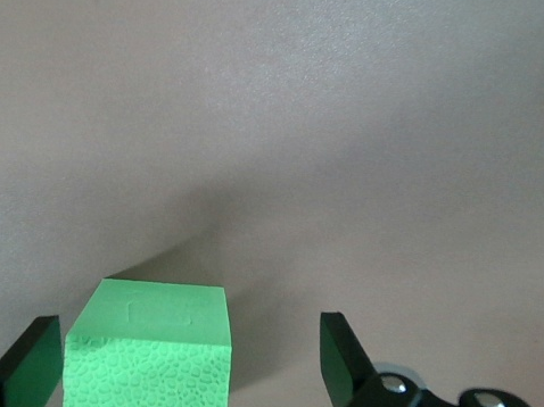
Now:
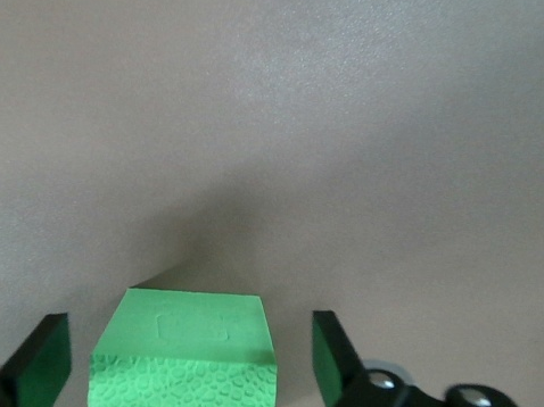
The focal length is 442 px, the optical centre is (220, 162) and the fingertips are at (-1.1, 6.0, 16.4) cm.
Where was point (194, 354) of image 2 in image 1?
[159, 336]
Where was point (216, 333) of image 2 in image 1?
[181, 319]
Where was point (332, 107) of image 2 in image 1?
[294, 116]
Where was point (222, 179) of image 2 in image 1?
[192, 179]
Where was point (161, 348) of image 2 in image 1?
[129, 331]
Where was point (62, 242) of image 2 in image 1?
[42, 235]
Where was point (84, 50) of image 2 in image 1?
[66, 58]
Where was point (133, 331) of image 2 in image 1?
[106, 316]
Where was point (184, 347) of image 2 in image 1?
[151, 330]
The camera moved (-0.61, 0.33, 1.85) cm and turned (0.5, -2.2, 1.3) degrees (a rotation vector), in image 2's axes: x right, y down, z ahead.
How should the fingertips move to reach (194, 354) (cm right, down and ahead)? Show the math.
In image 1: (159, 336)
Lens distortion: small
Without the rotation = (159, 336) rotated by (-0.5, 2.2, -1.3) degrees = (180, 341)
Parallax in x = 180 - 194 = -14 px
Pixels from centre = 180 - 220 = -40 px
Depth = (focal length * move right - pixels from centre * move ahead) / parallax = (442 * (-0.61) - (-40) * 1.85) / (-14) = (-269.62 - (-74)) / (-14) = -195.62 / (-14) = 14.0 cm
Right of the camera = (x - centre x) * depth / focal length = (194 - 220) * 14.0 / 442 = -0.8 cm
Down from the camera = (y - centre y) * depth / focal length = (354 - 162) * 14.0 / 442 = 6.1 cm
From the fingertips = (right, down, depth) - fingertips = (-0.8, 6.1, 14.0) - (-1.1, 6.0, 16.4) = (0.3, 0.1, -2.4) cm
Between the fingers? yes
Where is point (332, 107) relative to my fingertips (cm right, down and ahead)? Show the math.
In image 1: (294, 116)
Lens distortion: small
Without the rotation = (294, 116) rotated by (-0.5, 2.2, -1.3) degrees = (310, 118)
Parallax in x = 310 - 332 = -22 px
Pixels from centre = 310 - 220 = 90 px
Depth = (focal length * move right - pixels from centre * move ahead) / parallax = (442 * (-0.61) - 90 * 1.85) / (-22) = (-269.62 - 166.5) / (-22) = -436.12 / (-22) = 19.8 cm
Right of the camera = (x - centre x) * depth / focal length = (332 - 220) * 19.8 / 442 = 5.0 cm
Down from the camera = (y - centre y) * depth / focal length = (107 - 162) * 19.8 / 442 = -2.5 cm
From the fingertips = (right, down, depth) - fingertips = (5.0, -2.5, 19.8) - (-1.1, 6.0, 16.4) = (6.1, -8.5, 3.4) cm
Between the fingers? no
